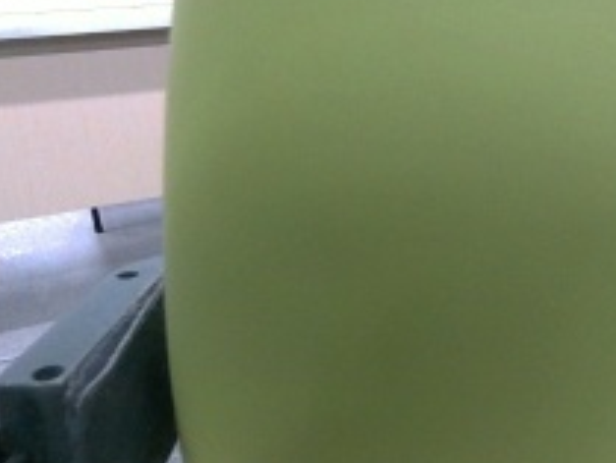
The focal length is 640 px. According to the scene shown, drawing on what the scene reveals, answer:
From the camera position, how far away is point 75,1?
122.9 cm

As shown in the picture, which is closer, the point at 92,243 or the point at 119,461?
the point at 119,461

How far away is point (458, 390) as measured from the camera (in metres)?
0.06

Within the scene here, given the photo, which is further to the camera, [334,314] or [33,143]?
[33,143]

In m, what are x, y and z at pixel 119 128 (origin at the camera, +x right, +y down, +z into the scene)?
(-0.369, -0.204, 1.320)

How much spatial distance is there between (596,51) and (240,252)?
0.120 feet

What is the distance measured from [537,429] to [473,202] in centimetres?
2.4

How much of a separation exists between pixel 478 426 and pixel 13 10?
129.6 cm

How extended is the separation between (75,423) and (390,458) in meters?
0.03

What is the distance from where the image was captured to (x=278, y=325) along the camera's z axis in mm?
63

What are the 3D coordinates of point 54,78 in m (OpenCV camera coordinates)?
(-0.465, -0.284, 1.246)

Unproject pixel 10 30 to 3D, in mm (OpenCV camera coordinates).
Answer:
(-512, -347, 1173)

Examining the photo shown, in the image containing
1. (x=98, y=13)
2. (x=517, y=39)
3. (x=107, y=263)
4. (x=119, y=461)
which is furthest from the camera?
(x=107, y=263)

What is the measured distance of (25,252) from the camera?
1.91 metres

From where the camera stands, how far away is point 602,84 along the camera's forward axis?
2.05 inches

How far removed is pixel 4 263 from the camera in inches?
73.14

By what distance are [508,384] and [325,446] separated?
0.02m

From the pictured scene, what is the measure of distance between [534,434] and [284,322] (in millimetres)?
27

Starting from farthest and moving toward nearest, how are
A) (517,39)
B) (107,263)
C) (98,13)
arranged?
(107,263) → (98,13) → (517,39)

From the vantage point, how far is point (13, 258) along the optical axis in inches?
73.98

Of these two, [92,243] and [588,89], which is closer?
[588,89]

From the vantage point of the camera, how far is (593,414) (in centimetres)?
6.0

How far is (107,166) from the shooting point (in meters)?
1.35
